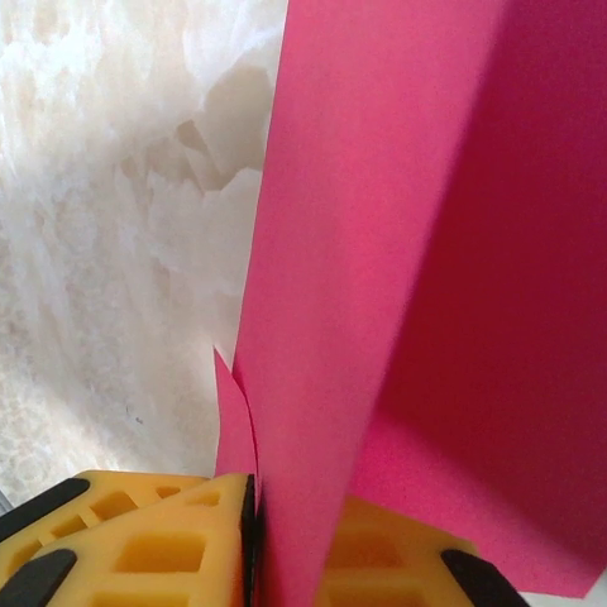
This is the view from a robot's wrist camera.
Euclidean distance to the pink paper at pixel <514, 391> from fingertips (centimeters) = 4.8
